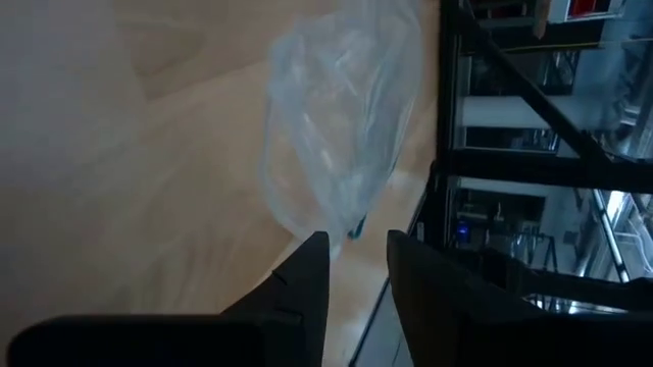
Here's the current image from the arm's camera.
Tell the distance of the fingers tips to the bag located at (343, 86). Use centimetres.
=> 12.2 centimetres
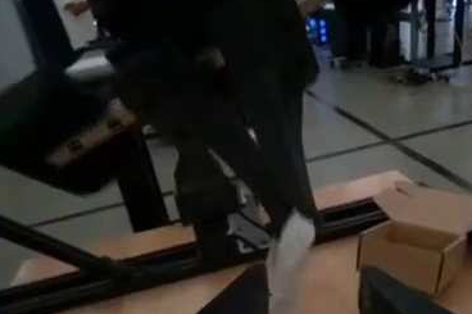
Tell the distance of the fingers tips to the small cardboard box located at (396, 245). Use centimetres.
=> 41.0 centimetres
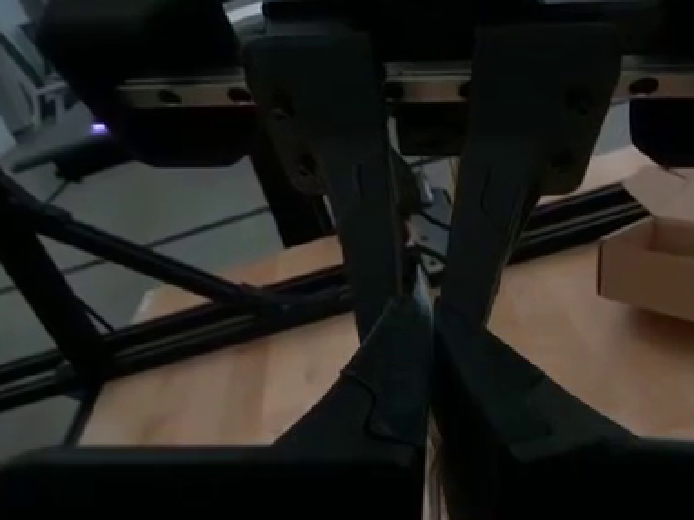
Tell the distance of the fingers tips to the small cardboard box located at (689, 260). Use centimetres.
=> 40.7 centimetres
